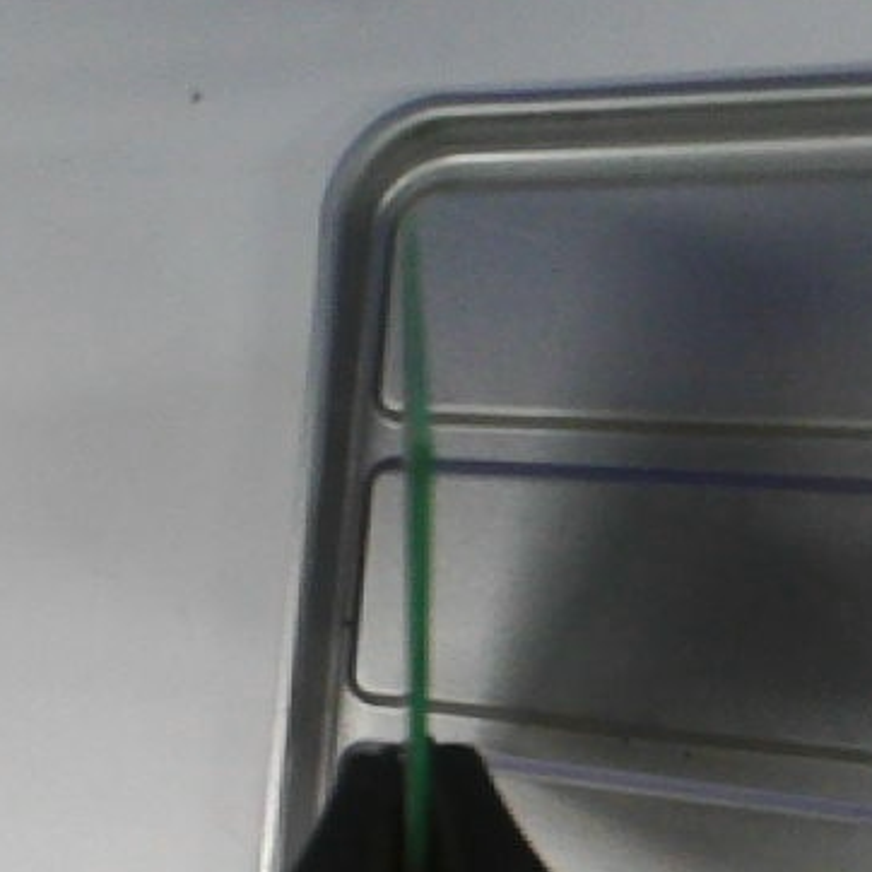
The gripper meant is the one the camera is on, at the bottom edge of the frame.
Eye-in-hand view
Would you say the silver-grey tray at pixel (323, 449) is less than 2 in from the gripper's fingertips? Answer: no
